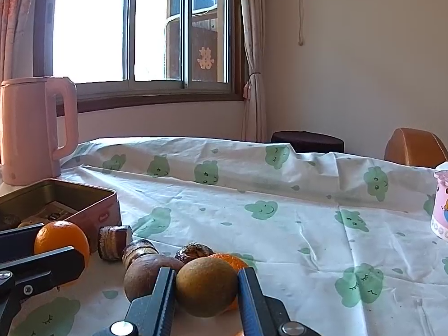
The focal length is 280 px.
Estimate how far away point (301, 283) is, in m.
0.221
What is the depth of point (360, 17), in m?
1.698
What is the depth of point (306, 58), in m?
2.135
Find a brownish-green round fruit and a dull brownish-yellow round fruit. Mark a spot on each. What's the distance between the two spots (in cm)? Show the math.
Brownish-green round fruit: pixel (141, 274), depth: about 17.5 cm
Dull brownish-yellow round fruit: pixel (206, 284), depth: about 10.5 cm
Offset across the image: about 4.5 cm
Depth offset = 17.5 - 10.5 = 7.0 cm
Total distance = sqrt(offset across the image^2 + depth offset^2) = sqrt(4.5^2 + 7.0^2) = 8.3 cm
